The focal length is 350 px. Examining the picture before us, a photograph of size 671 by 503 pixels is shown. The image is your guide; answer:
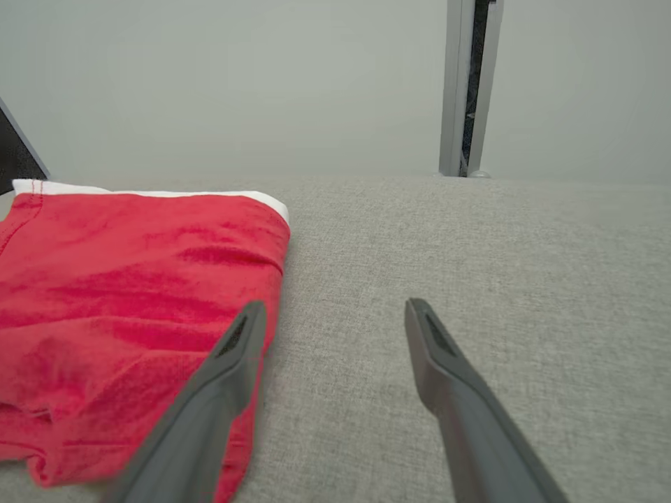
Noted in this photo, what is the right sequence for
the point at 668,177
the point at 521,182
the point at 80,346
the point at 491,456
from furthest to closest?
the point at 668,177
the point at 521,182
the point at 80,346
the point at 491,456

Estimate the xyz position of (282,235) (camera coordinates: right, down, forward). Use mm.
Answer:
(-33, -10, 210)

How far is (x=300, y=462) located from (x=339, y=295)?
89 mm

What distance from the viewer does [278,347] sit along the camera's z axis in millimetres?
167

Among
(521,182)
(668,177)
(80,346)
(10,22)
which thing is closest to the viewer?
(80,346)

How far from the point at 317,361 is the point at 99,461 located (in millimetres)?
88

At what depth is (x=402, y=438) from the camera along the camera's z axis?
12.6cm

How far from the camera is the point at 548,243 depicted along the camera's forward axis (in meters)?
0.213

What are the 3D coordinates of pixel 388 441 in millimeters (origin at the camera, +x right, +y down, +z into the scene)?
(20, 72, 126)

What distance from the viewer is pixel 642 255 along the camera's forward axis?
19.7 cm

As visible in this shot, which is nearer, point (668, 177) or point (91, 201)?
point (91, 201)

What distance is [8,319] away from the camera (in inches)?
5.27

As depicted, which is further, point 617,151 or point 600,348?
point 617,151

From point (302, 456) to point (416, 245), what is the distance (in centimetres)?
14.4

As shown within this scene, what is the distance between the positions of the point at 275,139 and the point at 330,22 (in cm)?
20.8

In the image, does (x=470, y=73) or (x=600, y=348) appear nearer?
(x=600, y=348)

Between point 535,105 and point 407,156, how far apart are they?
0.196m

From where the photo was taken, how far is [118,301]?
0.147 m

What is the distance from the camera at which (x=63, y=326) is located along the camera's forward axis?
121mm

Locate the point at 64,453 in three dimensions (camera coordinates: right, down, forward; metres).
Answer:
(-0.082, 0.061, 0.096)

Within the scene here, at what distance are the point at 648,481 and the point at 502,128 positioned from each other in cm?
53.8

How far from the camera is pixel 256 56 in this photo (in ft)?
1.892

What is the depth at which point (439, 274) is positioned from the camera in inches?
7.80
